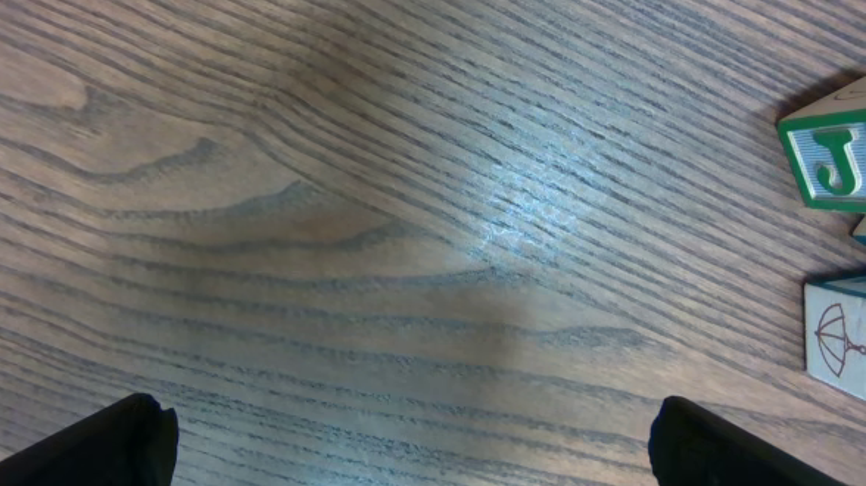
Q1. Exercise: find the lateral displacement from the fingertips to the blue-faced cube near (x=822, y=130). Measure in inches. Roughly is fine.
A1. 5 to the right

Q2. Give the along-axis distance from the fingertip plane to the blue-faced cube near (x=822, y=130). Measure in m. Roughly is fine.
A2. 0.06

